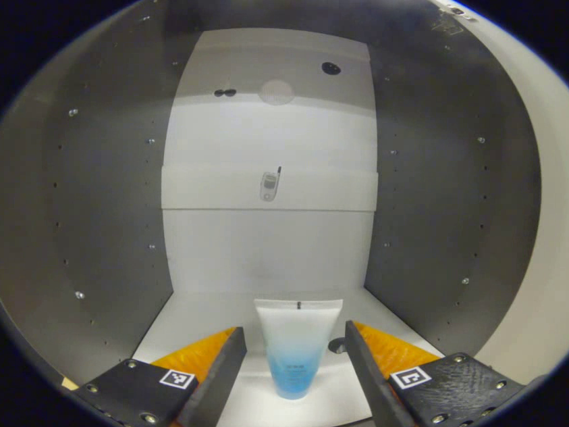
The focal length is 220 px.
### does the spot at (x=416, y=143) sit further than 12cm away from the lens
Yes or no?
Yes

### The spot at (x=416, y=143) from the spot at (x=133, y=213), distance?
39.3cm

### distance camera the spot at (x=133, y=213)
22.6cm

